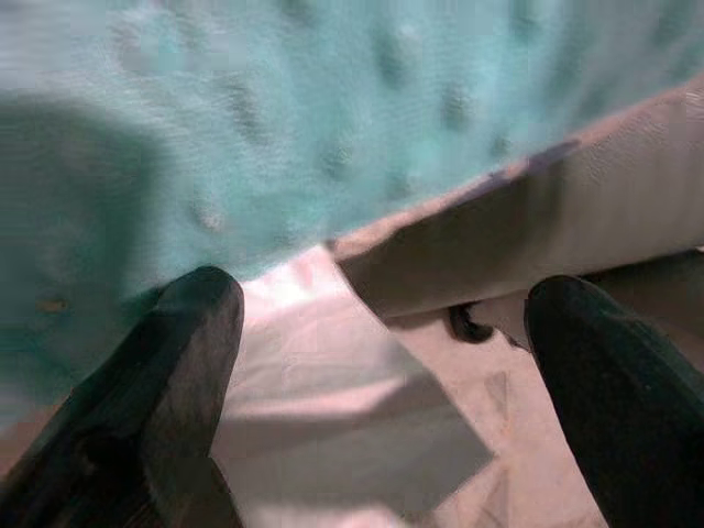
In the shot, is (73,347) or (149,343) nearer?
(149,343)

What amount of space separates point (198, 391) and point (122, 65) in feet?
0.168

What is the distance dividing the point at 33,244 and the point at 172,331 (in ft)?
0.095

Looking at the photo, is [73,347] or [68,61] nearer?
[68,61]

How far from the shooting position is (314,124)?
0.282ft

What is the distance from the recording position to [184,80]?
72mm

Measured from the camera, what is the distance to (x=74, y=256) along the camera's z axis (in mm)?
78

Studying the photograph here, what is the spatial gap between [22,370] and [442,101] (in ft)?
0.325

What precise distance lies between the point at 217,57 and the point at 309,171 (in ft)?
0.092

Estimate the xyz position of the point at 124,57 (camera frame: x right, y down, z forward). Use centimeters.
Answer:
(-3.4, -3.1, 6.6)

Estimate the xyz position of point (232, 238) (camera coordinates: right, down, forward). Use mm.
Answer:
(-26, -6, 93)

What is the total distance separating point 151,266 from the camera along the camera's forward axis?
0.085m

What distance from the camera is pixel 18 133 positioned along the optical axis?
68mm

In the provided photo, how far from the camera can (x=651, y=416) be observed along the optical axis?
63 mm

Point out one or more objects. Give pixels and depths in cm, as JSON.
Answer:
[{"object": "pillow", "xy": [275, 111], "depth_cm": 8.1}]

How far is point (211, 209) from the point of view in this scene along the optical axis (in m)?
0.085

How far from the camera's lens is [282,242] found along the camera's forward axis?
103mm
